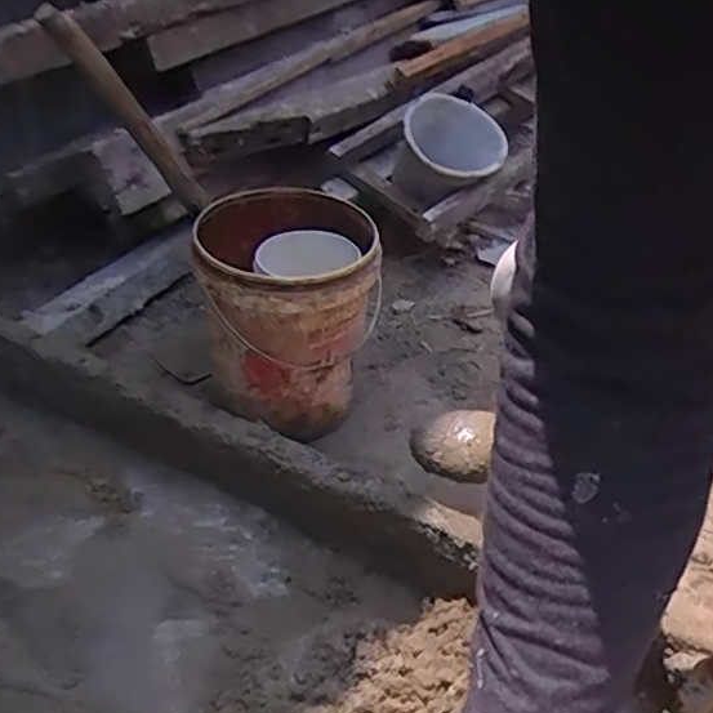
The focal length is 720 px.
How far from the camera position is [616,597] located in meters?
0.317

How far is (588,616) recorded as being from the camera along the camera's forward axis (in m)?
0.314

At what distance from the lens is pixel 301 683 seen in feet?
3.000

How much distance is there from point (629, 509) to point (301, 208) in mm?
1071

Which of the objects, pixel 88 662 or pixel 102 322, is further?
pixel 102 322

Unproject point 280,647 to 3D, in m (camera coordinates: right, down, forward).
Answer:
(-0.106, 0.405, 0.998)

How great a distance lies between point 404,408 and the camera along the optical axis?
1.397 metres

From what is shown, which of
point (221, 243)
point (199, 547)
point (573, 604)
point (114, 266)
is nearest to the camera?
point (573, 604)

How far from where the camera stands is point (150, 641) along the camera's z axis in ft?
3.299

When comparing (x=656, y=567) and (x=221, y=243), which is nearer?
(x=656, y=567)

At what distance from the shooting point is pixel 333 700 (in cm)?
89.6

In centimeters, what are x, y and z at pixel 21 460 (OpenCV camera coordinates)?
(-58.5, 18.2, 125.6)

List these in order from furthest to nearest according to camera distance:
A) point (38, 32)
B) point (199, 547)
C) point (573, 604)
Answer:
point (38, 32)
point (199, 547)
point (573, 604)

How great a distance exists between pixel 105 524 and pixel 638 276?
3.441 ft

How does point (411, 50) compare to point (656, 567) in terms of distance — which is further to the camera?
point (411, 50)

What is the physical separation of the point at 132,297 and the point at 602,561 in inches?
55.07

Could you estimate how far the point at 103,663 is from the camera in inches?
38.40

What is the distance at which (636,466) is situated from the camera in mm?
311

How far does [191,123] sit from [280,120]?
24.7cm

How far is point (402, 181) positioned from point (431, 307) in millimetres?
408

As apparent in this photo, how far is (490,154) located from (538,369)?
197.0 centimetres

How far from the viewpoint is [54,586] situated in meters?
1.070

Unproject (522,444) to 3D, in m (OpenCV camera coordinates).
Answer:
(0.074, 0.039, 0.321)
